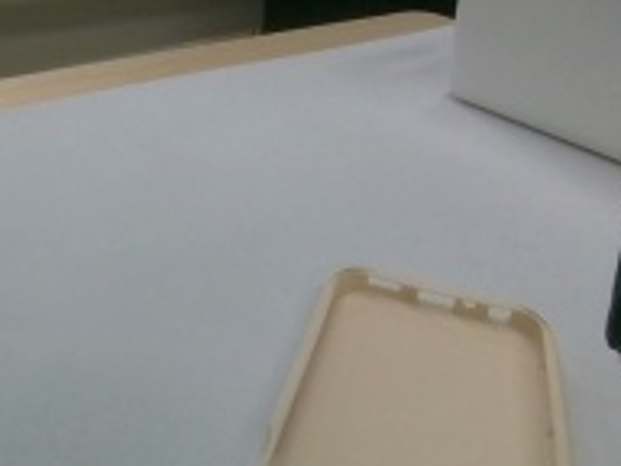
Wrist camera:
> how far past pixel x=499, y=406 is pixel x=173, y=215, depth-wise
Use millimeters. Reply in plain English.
69 mm behind.
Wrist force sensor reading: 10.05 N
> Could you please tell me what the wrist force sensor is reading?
The wrist force sensor is reading 10.05 N.
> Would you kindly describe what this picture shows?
A beige phone case lies on a pale tabletop with a wooden edge, with part of a white box-like object at the upper right and a dark object at the right edge.
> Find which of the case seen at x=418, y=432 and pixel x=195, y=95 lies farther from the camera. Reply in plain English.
Pixel x=195, y=95 sits farther back.
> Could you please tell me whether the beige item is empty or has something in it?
It is empty.
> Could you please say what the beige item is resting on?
It is resting on a pale, whitish tabletop.
